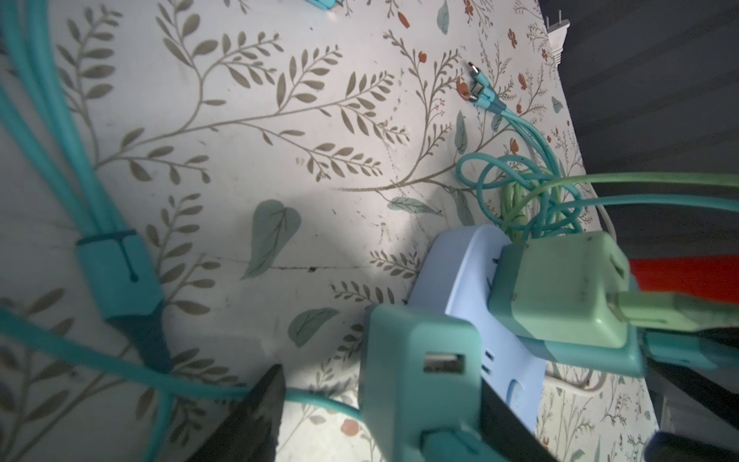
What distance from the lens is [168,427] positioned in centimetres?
8.2

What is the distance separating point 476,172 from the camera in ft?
0.636

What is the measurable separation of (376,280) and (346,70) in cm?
10.3

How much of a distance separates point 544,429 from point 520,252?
0.557ft

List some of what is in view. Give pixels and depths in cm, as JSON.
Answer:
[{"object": "green plug", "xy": [560, 291], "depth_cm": 10.6}]

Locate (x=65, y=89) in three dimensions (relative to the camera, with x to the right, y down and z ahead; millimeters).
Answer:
(-91, -39, 77)

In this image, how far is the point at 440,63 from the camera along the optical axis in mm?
183

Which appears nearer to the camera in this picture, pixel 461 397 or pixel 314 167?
pixel 461 397

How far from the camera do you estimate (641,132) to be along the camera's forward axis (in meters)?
0.340

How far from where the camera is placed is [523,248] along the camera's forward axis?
13.3 centimetres

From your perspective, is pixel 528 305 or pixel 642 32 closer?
pixel 528 305

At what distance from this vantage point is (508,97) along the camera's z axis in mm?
235

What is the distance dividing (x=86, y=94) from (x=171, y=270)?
0.056 meters

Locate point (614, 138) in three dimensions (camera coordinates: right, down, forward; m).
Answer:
(0.341, -0.119, 0.361)

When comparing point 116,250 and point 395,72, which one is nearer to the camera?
point 116,250

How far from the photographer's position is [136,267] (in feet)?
0.247

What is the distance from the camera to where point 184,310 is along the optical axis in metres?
0.087

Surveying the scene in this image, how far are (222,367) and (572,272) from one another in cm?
13.9
